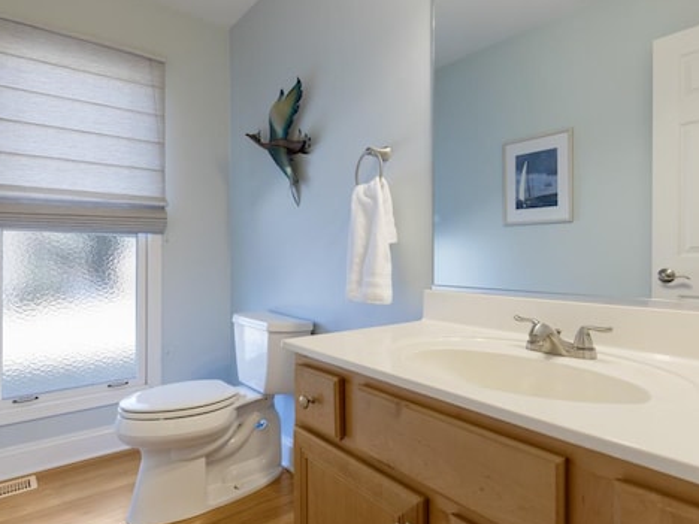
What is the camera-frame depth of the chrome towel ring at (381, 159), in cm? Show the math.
Edges: (391, 148), (355, 185)
Actual size across the view: about 18.4 cm
Size in the image = sqrt((391 - 355)^2 + (185 - 148)^2) = 52 px
Focal length: about 430 px
Depth = focal length * actual size / size in the image = 430 * 18.4 / 52 = 152.2 cm
